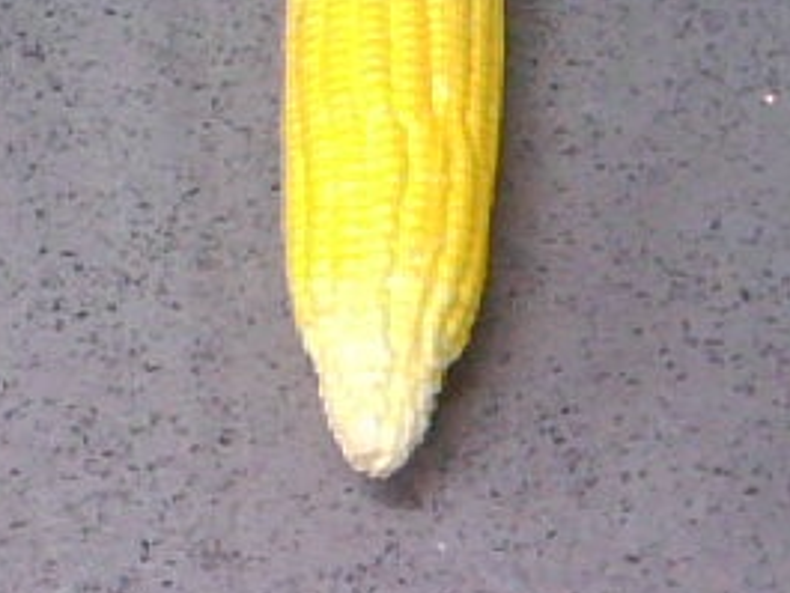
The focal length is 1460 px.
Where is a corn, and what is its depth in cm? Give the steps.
Pixel: (395, 1)
Edges: (283, 135), (495, 141)
Span in the image = √((495 − 283)² + (141 − 135)²) = 212 px
Real span ≈ 4.5 cm
Depth = focal length × real span ÷ span in the image = 1460 × 4.5 ÷ 212 = 31.0 cm
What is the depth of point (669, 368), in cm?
32.2
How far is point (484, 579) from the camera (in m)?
0.29
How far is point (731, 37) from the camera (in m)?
0.38
